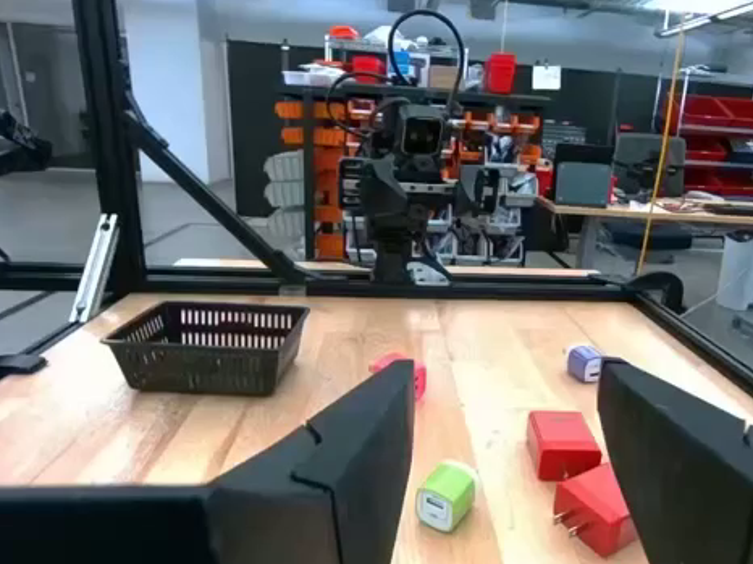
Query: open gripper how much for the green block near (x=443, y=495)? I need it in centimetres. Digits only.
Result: 4.3
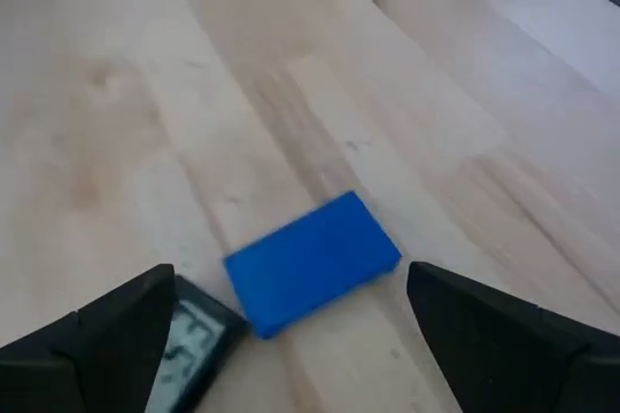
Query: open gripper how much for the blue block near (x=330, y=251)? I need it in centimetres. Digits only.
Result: 3.4
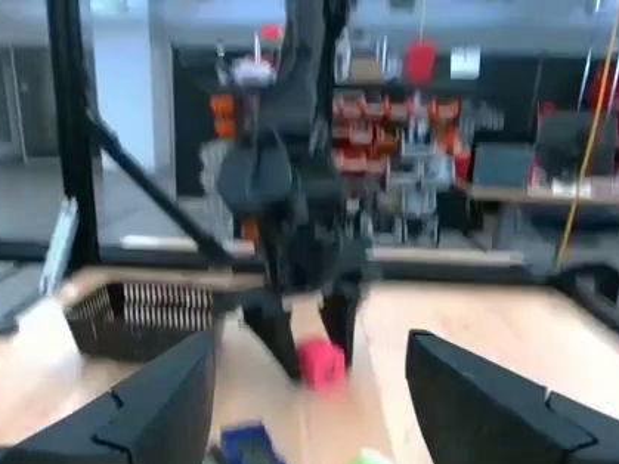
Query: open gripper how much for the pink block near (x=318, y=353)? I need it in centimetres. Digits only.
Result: 4.0
